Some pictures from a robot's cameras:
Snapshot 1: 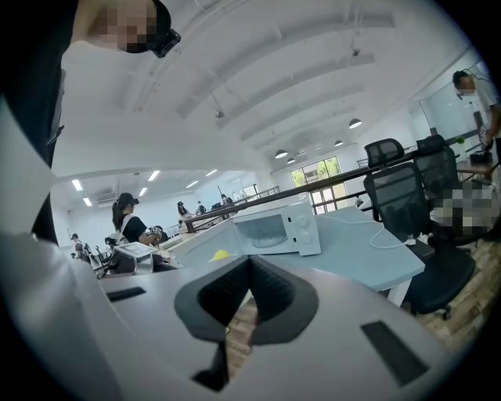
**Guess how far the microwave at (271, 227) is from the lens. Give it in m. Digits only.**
0.63

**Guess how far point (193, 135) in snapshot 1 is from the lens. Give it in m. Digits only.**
3.00

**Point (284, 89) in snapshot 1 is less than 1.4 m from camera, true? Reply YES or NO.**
NO

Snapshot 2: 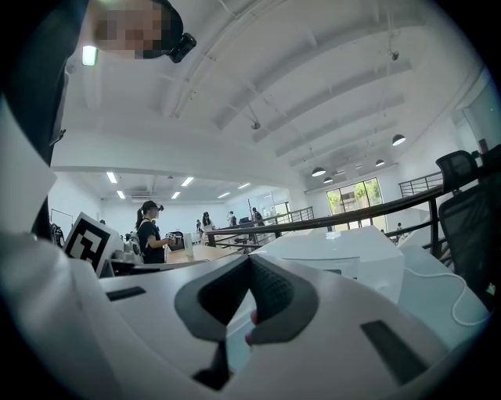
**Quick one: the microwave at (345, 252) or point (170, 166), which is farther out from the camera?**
point (170, 166)

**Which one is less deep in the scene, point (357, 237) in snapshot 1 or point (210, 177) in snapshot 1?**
point (357, 237) in snapshot 1

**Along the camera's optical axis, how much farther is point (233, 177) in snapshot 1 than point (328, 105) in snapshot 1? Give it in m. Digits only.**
2.26

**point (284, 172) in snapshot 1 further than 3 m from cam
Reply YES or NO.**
YES

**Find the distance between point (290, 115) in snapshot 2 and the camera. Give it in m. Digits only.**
2.88

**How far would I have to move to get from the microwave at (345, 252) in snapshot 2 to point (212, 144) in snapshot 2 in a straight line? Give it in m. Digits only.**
3.34

